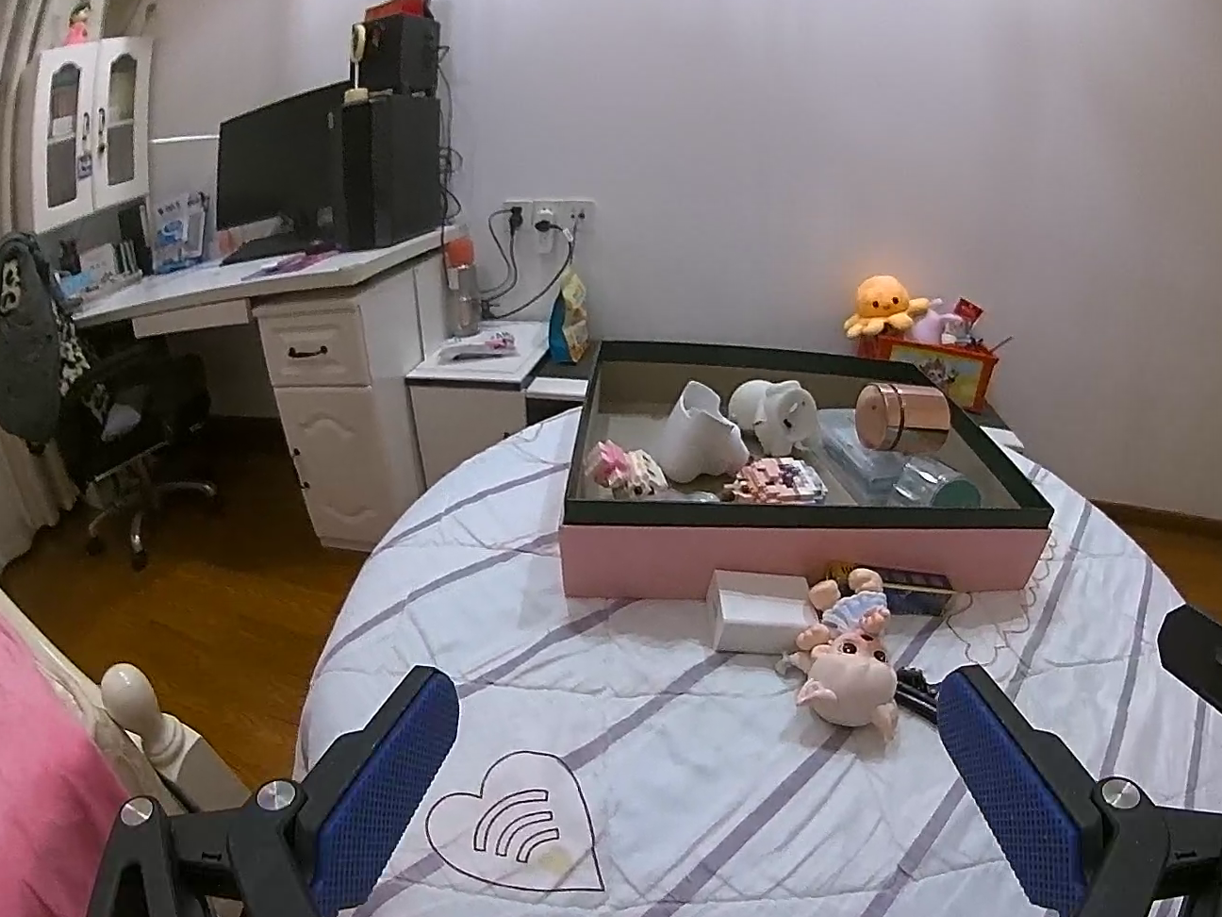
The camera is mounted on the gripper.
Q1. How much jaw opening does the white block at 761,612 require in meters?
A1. 0.051

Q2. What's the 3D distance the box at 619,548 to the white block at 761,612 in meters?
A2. 0.075

